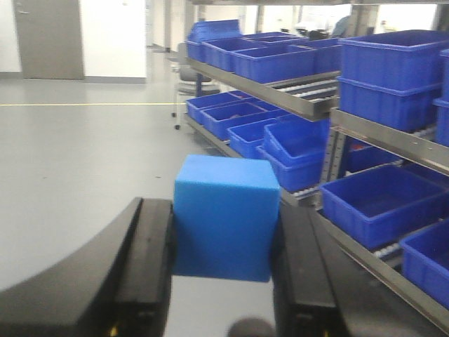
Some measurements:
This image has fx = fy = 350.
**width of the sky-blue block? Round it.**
3 cm

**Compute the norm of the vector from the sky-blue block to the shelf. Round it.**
174 cm

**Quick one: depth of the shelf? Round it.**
177 cm

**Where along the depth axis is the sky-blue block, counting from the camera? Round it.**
11 cm

